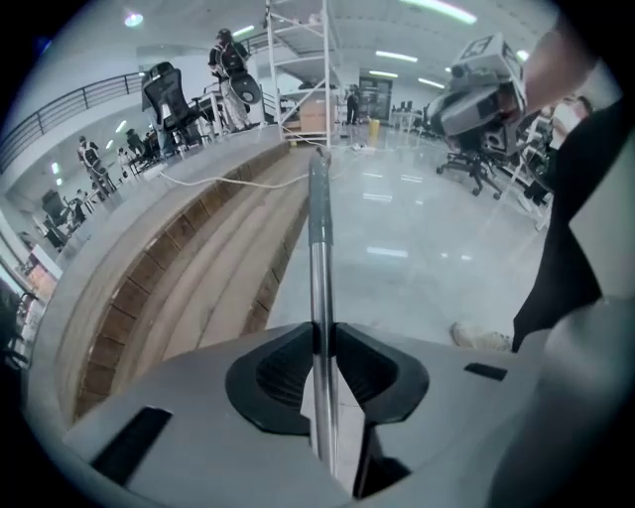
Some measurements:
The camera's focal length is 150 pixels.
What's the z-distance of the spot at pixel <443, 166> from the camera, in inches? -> Roughly 40.3 in.
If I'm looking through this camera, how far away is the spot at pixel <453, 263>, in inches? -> Roughly 17.3 in.
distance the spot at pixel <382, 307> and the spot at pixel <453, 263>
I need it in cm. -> Roughly 34.7 cm.
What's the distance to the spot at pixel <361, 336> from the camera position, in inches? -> Roughly 3.5 in.
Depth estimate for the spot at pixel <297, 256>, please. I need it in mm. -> Roughly 492 mm.
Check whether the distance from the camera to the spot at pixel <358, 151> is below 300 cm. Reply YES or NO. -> YES.
